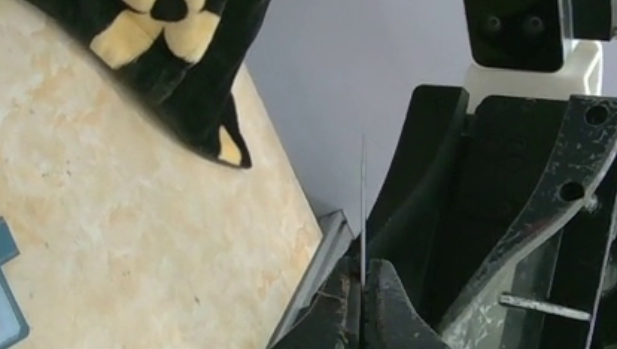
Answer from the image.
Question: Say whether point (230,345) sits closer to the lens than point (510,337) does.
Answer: No.

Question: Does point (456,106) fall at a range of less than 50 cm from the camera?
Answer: Yes.

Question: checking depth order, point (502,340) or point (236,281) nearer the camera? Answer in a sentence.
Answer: The nearer to the camera, of point (502,340) and point (236,281), is point (502,340).

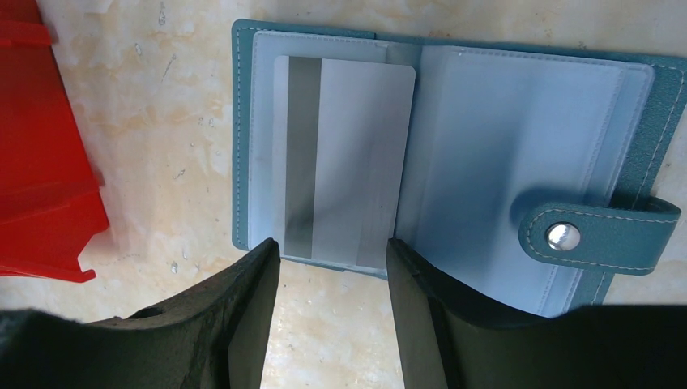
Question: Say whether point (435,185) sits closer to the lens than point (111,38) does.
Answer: Yes.

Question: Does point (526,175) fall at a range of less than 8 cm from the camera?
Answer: No.

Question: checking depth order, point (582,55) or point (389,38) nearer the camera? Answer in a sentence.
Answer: The nearer to the camera, of point (582,55) and point (389,38), is point (582,55).

